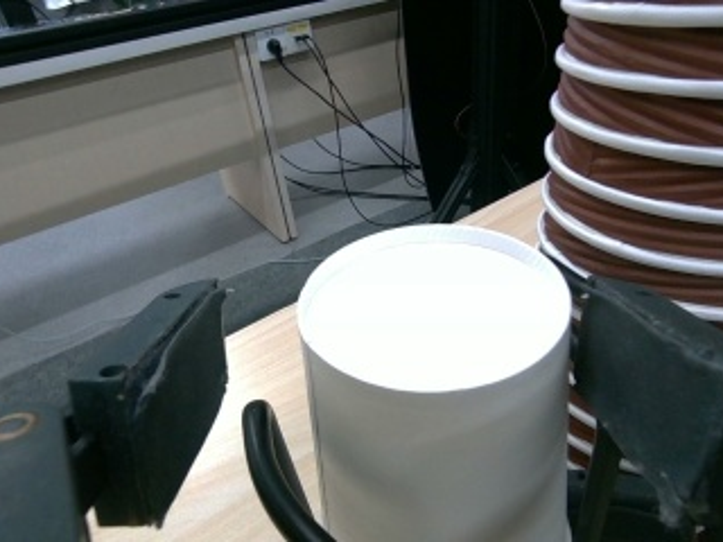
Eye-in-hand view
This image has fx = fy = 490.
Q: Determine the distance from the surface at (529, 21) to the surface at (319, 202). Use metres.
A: 1.0 m
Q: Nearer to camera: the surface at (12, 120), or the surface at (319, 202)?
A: the surface at (12, 120)
